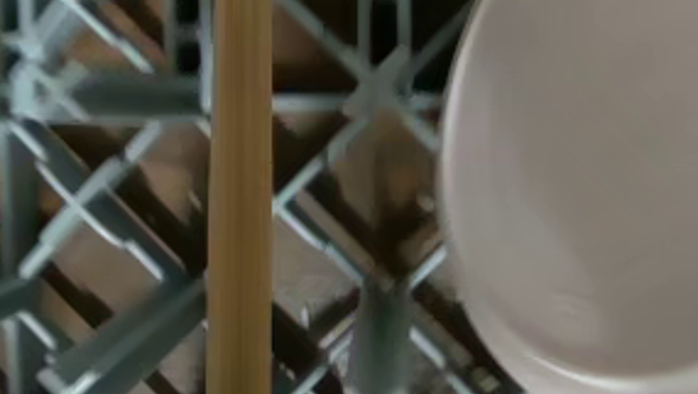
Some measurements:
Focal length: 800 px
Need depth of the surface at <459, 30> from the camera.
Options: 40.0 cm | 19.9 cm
19.9 cm
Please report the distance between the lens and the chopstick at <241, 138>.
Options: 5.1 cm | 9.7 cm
9.7 cm
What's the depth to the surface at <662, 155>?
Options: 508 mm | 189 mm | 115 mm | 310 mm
115 mm
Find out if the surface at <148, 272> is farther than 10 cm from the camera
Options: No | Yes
Yes
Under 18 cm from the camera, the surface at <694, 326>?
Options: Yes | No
Yes
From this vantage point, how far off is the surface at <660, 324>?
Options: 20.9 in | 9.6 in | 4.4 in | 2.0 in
4.4 in
